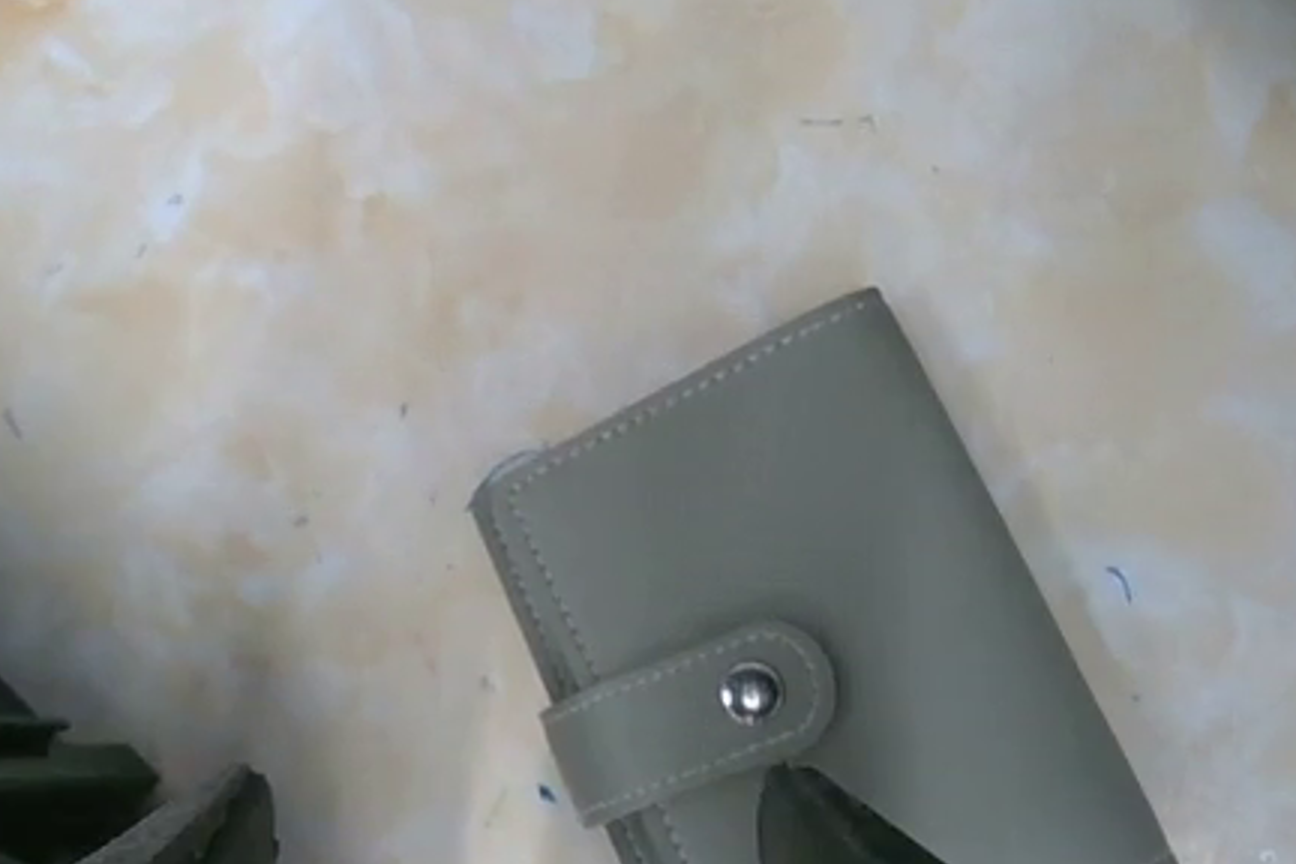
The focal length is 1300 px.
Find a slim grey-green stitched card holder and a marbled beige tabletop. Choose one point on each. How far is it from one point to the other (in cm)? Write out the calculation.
Slim grey-green stitched card holder: at (844, 562), depth ≈ 20.5 cm
Marbled beige tabletop: at (184, 127), depth ≈ 25.9 cm
Offset across the image ≈ 15.0 cm
Depth offset = 25.9 - 20.5 = 5.4 cm
Straight-line distance = √(offset across the image² + depth offset²) = √(15.0² + 5.4²) = 15.9 cm
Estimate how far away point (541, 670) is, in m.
0.227
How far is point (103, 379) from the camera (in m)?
0.258
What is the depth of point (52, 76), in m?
0.267
